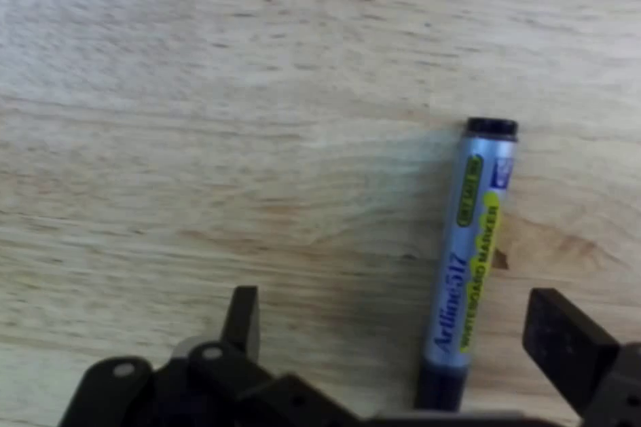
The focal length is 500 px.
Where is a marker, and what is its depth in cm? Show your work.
Position in the image: (485, 161)
Endpoints: (440, 259), (489, 269)
Size in the image = sqrt((489 - 440)**2 + (269 - 259)**2) = 50 px
Real size ~ 1.7 cm
Distance from the camera = focal length * real size / size in the image = 500 * 1.7 / 50 = 17.0 cm
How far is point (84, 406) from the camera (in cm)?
9.6
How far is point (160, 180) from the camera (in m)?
0.195
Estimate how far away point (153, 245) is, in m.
0.201
